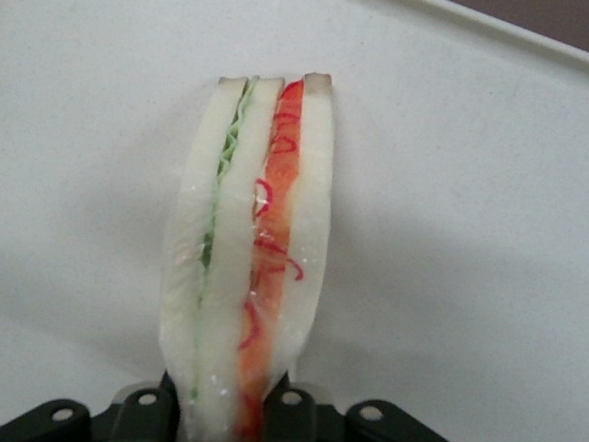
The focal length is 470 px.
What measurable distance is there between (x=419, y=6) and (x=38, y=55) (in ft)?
0.520

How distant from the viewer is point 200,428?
11.9 centimetres

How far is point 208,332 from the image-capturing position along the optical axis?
122 mm

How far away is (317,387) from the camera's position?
221mm

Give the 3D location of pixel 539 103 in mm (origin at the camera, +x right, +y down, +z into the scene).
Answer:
(100, -48, 197)

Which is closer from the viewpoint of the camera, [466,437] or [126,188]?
[126,188]

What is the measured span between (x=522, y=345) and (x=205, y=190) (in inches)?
6.40

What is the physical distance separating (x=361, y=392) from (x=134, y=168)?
145 millimetres

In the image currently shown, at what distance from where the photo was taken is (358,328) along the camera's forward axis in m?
0.216

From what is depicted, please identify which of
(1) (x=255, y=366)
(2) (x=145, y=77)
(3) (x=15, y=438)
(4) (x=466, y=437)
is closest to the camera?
(3) (x=15, y=438)

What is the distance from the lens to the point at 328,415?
12.0 cm

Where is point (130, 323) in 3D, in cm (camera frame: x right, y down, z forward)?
(-7.6, 4.7, 21.5)

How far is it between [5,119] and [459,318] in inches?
8.58

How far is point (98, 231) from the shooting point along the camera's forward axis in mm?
206

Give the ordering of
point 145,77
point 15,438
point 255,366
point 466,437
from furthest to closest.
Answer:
point 466,437 → point 145,77 → point 255,366 → point 15,438

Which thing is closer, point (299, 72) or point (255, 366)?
point (255, 366)

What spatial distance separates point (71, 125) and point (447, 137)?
0.160 metres

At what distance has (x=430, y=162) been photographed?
0.660ft

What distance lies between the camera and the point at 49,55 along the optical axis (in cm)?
19.0

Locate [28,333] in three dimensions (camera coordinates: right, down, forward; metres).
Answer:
(-0.125, 0.053, 0.216)

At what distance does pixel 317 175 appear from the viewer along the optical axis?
0.150 metres

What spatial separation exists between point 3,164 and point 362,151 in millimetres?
157
